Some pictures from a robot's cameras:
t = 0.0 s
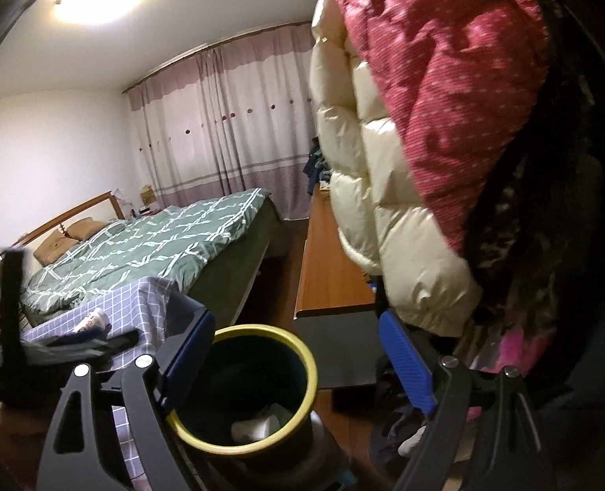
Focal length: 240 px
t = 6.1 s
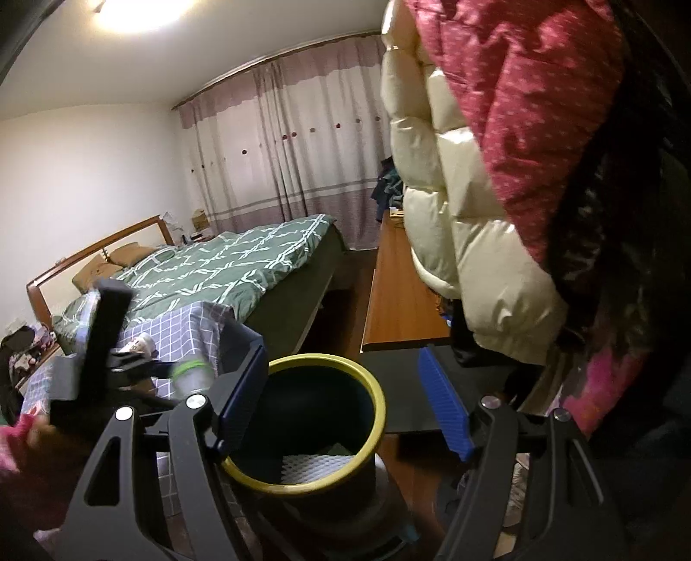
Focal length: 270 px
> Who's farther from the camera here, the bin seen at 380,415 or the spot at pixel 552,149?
bin seen at 380,415
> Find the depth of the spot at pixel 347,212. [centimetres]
286
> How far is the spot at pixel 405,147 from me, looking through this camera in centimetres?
26
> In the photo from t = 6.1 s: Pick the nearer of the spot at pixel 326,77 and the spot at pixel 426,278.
spot at pixel 426,278
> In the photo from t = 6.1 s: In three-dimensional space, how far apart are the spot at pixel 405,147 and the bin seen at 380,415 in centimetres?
30
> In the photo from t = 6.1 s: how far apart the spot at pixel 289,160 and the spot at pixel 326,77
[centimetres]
107
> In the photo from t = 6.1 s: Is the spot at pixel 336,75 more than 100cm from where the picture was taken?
Yes
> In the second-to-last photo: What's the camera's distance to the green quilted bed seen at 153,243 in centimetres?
134
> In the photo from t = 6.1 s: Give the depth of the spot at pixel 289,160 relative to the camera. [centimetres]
274
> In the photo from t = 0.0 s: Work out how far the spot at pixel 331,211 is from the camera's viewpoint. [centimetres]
129
